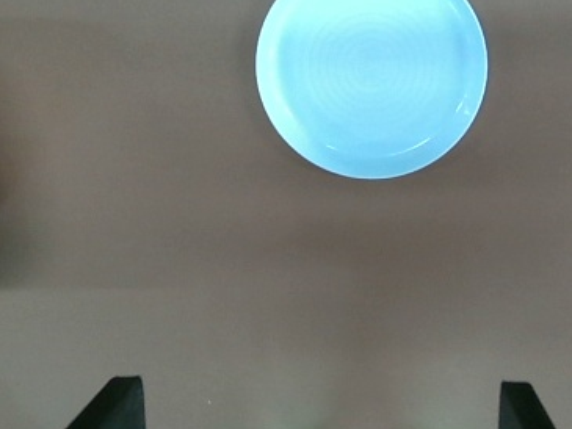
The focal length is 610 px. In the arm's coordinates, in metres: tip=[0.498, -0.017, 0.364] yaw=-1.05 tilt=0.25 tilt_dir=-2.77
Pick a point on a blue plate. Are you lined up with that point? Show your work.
Blue plate: at (373, 64)
Going straight down, the gripper lands at: (366, 88)
Offset right in the image ≈ 0.007 m
Offset up in the image ≈ 0.020 m
Image right, in the arm's axes = (cos(yaw), sin(yaw)) = (cos(-1.05), sin(-1.05)) = (0.498, -0.867)
Image up, in the arm's axes = (-sin(yaw), cos(yaw)) = (0.867, 0.498)
Move = offset right * image right + offset up * image up = 0.007 * (0.498, -0.867) + 0.020 * (0.867, 0.498) = (0.021, 0.004) m
Target = tip + move = (0.498, -0.017) + (0.021, 0.004) = (0.519, -0.013) m
Distance to move = sqrt(0.021^2 + 0.004^2) = 0.021 m
Lined up (within 0.02 m)? 0.021 >= 0.02, so no
